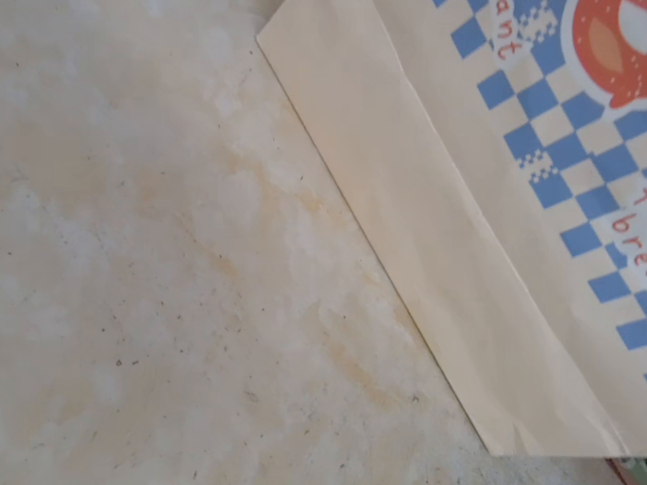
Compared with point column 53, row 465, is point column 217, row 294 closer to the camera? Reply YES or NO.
NO.
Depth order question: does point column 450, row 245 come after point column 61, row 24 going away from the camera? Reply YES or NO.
YES.
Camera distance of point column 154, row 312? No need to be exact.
9 inches.
